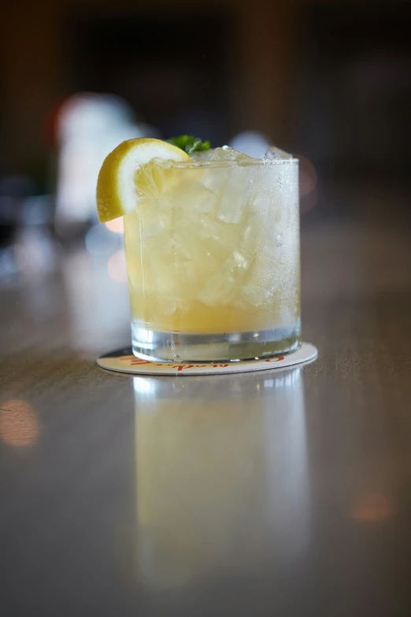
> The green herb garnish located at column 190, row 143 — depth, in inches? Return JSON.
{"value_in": 24.8}
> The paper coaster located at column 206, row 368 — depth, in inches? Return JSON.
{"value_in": 22.7}
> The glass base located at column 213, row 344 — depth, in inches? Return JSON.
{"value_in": 23.2}
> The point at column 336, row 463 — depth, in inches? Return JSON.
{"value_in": 17.6}
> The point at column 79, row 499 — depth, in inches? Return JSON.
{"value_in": 16.8}
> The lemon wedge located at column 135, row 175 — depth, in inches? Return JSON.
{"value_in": 23.4}
